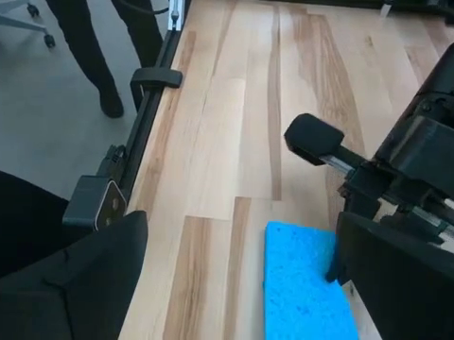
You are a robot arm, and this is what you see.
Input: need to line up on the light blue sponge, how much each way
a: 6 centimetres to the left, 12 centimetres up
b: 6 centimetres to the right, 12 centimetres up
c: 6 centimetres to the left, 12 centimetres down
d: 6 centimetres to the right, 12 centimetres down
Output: d
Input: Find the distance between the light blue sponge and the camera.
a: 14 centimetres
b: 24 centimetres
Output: b
